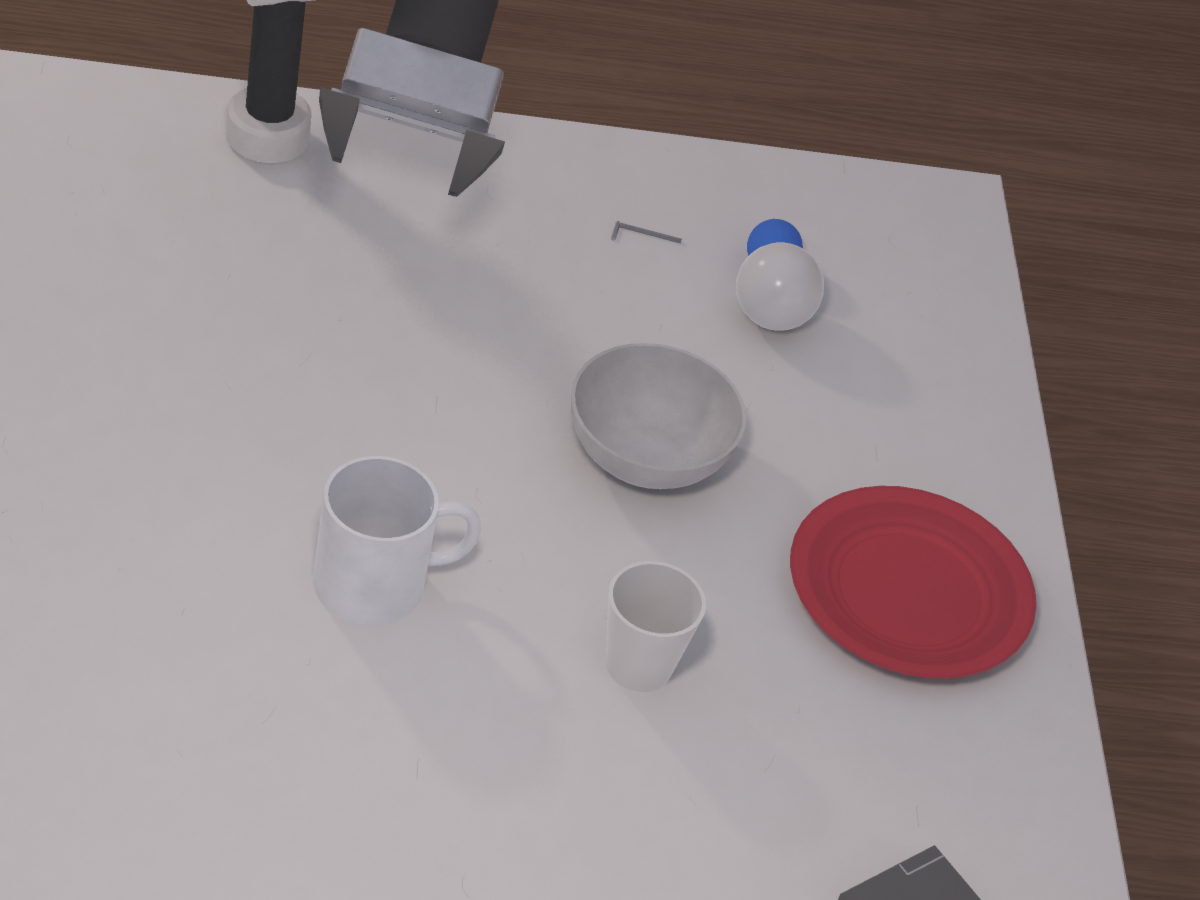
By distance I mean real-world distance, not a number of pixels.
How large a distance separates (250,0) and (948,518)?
69.2 cm

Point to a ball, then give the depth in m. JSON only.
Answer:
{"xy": [780, 286], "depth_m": 2.085}

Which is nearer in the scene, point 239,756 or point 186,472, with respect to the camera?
point 239,756

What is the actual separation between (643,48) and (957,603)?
1.667 m

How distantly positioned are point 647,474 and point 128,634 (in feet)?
1.323

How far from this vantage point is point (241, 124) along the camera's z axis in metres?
2.155

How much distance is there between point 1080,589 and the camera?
2.909m

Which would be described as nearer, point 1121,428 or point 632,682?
point 632,682

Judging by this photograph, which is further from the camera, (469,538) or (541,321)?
(541,321)

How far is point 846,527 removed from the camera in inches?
77.97

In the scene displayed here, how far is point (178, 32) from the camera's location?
10.926ft

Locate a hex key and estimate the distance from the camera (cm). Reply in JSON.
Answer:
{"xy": [642, 231], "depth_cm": 219.2}

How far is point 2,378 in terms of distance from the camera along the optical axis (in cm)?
195.6

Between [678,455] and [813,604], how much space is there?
0.582 feet

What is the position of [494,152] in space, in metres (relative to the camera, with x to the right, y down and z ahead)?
(-0.077, -0.218, 1.889)

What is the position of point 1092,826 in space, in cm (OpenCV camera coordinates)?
(35.0, 26.8, 183.1)

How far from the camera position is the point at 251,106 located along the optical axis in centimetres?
215.5

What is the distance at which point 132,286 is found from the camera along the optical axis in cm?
204.8

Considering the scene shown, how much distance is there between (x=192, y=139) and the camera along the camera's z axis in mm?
2182
